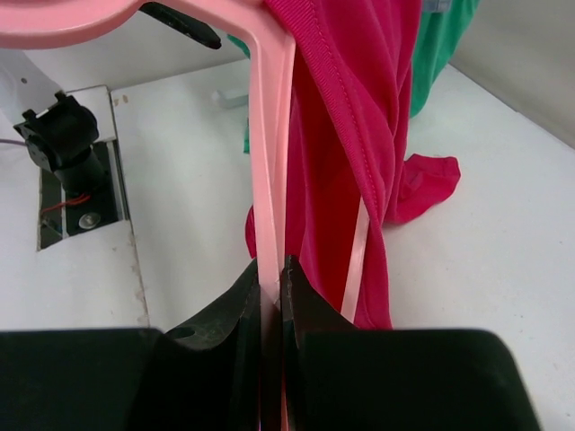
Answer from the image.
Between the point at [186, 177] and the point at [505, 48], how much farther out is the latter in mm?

102 mm

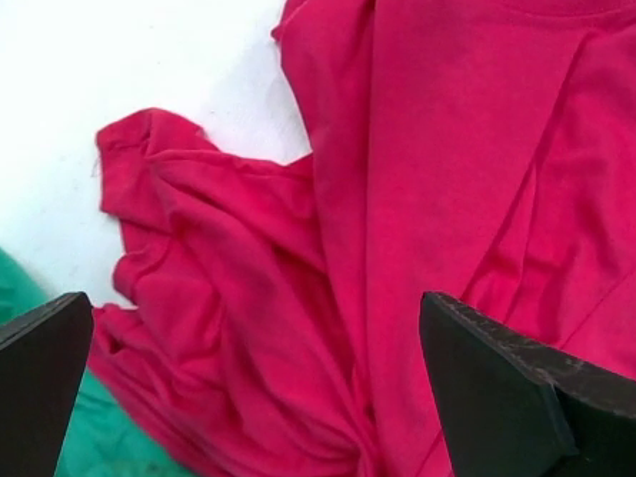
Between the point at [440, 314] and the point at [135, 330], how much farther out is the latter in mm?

214 mm

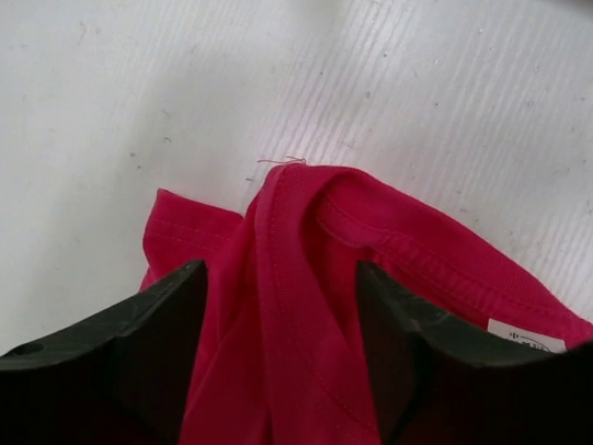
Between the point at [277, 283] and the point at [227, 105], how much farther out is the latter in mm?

37 mm

